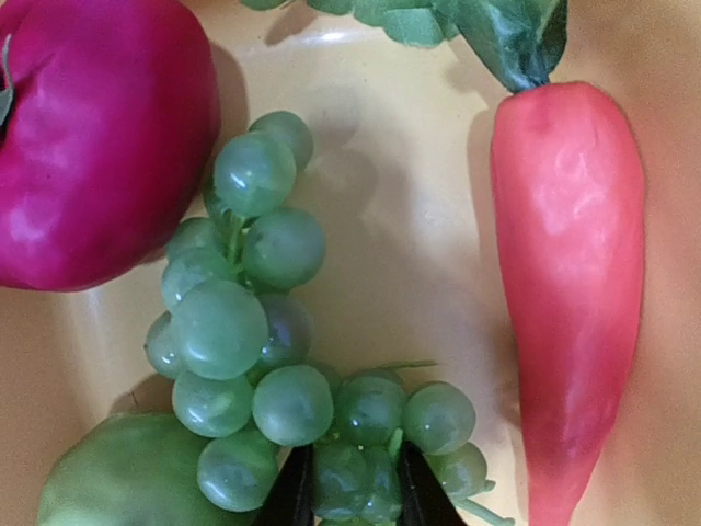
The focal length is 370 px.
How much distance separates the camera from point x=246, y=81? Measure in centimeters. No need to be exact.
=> Around 10 cm.
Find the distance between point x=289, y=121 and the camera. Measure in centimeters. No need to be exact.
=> Around 9 cm.
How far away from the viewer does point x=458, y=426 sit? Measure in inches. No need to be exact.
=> Around 3 in.
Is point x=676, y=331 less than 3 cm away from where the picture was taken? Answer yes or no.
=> No.
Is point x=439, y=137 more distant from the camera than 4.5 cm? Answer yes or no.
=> Yes.
